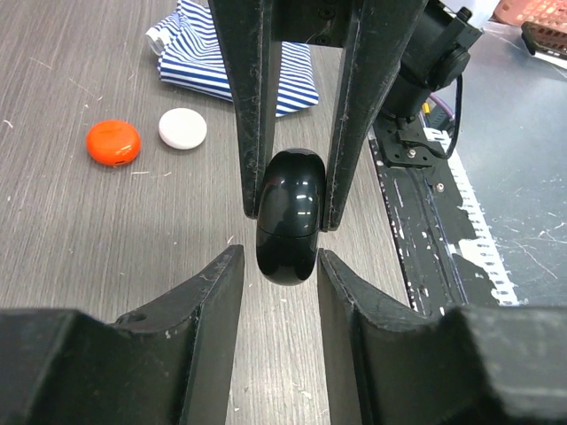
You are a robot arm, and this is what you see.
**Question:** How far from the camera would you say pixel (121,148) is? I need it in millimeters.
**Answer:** 332 mm

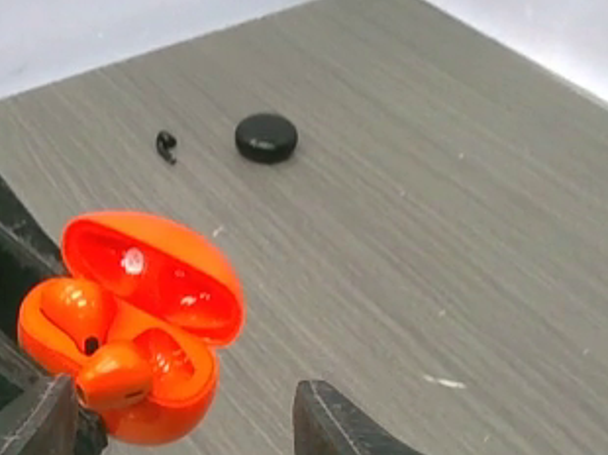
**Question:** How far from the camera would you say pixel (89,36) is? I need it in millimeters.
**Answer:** 741 mm

